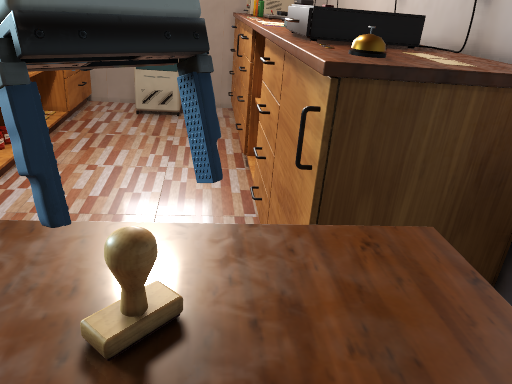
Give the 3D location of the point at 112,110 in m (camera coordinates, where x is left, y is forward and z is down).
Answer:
(1.255, 3.634, -0.713)

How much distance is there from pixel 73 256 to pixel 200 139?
0.160 metres

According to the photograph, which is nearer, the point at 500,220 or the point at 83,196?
the point at 500,220

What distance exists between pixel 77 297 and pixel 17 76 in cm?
16.9

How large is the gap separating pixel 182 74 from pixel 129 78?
3.844m

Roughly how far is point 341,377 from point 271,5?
3.344 meters

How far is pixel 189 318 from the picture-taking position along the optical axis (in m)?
0.293

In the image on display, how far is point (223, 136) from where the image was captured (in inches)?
125.89

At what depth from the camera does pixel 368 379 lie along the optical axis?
256 millimetres

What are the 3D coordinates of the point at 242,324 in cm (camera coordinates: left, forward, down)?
(0.9, 29.1, 9.3)

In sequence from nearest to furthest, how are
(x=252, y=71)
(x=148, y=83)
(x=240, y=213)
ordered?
(x=240, y=213), (x=252, y=71), (x=148, y=83)

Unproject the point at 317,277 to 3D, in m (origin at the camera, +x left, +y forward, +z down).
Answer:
(-0.052, 0.349, 0.072)

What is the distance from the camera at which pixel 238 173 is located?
2.536 metres

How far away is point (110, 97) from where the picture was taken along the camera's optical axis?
12.752 ft

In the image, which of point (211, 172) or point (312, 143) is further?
point (312, 143)

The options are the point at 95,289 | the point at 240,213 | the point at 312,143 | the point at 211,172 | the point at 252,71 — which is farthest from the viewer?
the point at 252,71

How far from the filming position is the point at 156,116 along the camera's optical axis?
3569 millimetres

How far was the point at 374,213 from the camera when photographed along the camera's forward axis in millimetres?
1002

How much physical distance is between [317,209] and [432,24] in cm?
96.0

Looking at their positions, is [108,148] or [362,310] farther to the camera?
[108,148]

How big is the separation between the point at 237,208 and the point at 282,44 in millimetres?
995

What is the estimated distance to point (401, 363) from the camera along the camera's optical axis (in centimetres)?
27.0

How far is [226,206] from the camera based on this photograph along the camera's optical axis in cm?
211.8
